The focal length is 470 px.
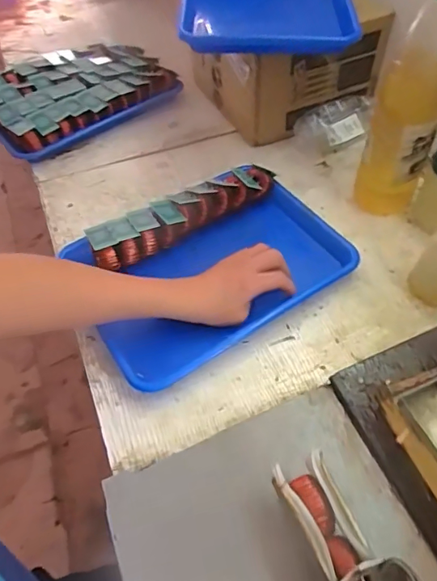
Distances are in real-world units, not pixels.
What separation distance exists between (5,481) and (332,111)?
1.128 m

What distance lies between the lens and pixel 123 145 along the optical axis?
0.820 m

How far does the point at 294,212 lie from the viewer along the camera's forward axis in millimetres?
671

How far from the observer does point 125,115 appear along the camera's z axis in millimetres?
839

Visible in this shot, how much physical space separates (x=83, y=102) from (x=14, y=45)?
0.422 meters

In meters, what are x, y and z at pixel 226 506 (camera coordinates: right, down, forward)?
(0.008, 0.200, 0.452)

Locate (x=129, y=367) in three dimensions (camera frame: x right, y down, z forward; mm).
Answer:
(-96, 83, 527)

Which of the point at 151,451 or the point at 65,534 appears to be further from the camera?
the point at 65,534

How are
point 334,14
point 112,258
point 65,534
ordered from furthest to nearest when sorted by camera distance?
point 65,534 → point 334,14 → point 112,258

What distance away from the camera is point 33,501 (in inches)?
46.25

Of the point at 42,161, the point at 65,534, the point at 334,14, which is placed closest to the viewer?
the point at 334,14

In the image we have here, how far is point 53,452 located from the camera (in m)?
1.250

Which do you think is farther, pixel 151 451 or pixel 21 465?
pixel 21 465

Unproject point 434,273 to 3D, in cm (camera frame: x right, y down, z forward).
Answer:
(26.6, -2.1, 57.5)

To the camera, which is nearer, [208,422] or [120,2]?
[208,422]

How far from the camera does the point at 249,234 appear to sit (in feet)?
2.245

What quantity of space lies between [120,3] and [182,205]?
89.8cm

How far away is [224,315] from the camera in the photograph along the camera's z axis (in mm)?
558

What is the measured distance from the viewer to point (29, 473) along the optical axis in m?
1.219

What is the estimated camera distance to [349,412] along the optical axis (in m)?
0.501

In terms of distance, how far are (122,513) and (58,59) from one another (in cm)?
81.4

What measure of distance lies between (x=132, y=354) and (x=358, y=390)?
0.247m

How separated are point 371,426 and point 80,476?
36.57 inches
